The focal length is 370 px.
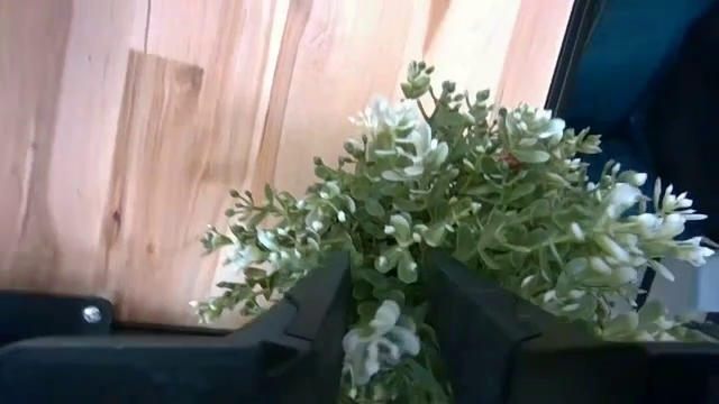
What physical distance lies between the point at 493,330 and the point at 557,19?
1.128ft

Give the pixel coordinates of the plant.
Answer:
(388, 337)

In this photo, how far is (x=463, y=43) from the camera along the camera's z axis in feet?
0.968

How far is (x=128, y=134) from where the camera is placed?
24.0cm

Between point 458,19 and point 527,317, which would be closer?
point 527,317

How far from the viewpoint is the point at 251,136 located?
263 mm

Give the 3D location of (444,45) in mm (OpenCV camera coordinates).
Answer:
(66, -128, 291)

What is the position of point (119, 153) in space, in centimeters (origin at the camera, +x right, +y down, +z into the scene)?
(-16.2, -3.5, 24.1)

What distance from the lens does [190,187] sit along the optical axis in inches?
10.18

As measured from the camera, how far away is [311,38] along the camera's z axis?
261mm

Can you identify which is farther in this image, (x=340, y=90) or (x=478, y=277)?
(x=340, y=90)

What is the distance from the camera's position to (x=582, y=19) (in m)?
0.321

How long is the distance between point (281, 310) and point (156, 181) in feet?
0.742

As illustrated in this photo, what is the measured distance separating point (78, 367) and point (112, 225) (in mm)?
259

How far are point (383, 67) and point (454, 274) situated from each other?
0.751 feet

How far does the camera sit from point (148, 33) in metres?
0.232

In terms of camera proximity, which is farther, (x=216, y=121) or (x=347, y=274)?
(x=216, y=121)

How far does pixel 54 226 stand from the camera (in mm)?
238
